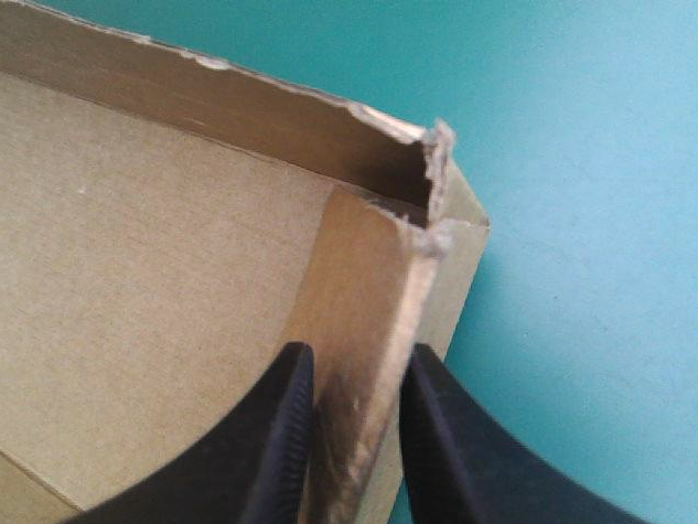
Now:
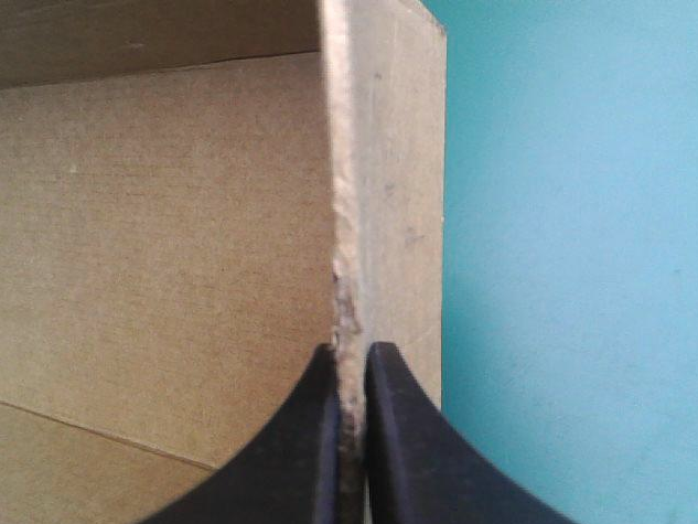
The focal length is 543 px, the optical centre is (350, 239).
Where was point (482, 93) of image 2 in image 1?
out of view
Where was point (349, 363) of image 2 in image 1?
moved
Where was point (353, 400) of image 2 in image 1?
moved
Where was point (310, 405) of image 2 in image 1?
on the gripper
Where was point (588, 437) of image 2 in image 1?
out of view
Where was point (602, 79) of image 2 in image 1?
out of view
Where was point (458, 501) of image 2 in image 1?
on the gripper
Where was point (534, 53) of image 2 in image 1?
out of view
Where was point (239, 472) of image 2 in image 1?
on the gripper
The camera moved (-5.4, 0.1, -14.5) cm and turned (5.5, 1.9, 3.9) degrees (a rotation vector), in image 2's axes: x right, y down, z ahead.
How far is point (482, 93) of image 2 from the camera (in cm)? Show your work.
In image 1: out of view, so can't triangulate
Estimated depth ~ 39.9 cm
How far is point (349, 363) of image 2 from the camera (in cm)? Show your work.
In image 1: it moved, so can't triangulate
Estimated depth ~ 10.2 cm
